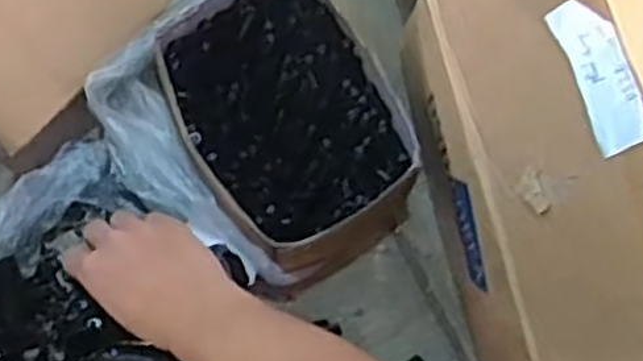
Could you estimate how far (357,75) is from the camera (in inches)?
27.43

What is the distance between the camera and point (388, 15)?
30.15 inches

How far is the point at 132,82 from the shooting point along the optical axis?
683 mm

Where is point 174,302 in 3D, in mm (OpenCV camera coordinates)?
(-95, 78, 568)

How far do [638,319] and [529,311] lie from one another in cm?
8.8

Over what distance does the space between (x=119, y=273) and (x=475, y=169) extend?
251mm

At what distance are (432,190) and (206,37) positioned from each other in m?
0.221

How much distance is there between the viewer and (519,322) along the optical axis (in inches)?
23.07

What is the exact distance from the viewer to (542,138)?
55.2 centimetres

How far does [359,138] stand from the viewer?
696mm

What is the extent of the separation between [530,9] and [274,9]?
218mm

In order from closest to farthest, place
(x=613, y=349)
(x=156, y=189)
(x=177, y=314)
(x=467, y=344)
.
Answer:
(x=613, y=349), (x=177, y=314), (x=156, y=189), (x=467, y=344)

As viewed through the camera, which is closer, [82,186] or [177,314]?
[177,314]

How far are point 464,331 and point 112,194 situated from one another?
0.295 meters

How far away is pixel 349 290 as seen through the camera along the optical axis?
2.336 feet

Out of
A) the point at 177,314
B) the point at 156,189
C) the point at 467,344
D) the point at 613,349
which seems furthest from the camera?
the point at 467,344

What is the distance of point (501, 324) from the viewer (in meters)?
0.619

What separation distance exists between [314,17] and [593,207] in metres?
0.274

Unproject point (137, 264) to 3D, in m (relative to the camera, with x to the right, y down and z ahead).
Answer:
(-0.125, 0.057, 0.594)

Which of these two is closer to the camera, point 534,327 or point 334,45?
point 534,327

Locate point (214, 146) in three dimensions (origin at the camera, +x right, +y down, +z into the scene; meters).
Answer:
(-0.084, -0.026, 0.689)

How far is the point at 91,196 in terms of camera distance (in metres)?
0.676

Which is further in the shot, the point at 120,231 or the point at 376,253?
the point at 376,253
